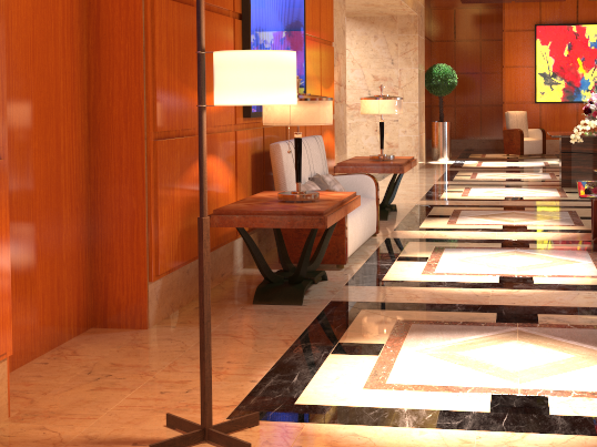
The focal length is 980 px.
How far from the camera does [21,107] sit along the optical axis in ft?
15.6

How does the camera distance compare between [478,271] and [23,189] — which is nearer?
[23,189]

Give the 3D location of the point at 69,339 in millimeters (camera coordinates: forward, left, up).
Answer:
(5344, 1207, -609)

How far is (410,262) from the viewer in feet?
24.9

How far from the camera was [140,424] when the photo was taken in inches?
156

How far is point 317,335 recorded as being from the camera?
5.32 meters

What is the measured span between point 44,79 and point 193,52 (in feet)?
4.25

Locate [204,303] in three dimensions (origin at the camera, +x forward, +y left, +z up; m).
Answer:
(3.66, 0.34, -0.29)

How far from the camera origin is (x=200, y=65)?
3.55m

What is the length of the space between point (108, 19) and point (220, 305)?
188cm

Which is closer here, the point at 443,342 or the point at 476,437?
the point at 476,437

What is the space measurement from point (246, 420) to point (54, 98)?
2.13 meters

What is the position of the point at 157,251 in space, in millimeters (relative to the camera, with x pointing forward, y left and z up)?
(5564, 786, -150)

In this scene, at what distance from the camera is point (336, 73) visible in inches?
441

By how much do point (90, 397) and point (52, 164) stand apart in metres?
1.34

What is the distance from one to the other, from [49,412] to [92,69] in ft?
6.79

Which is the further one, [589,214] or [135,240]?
[589,214]

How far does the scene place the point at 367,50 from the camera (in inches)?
683

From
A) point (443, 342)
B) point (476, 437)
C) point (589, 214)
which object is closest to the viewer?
point (476, 437)

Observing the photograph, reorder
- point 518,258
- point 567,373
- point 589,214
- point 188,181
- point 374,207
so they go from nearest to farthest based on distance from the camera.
point 567,373, point 188,181, point 518,258, point 374,207, point 589,214

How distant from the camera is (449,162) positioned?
19.1 meters

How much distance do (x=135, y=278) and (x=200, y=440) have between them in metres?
1.95

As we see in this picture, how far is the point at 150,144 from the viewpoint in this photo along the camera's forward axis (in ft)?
17.9
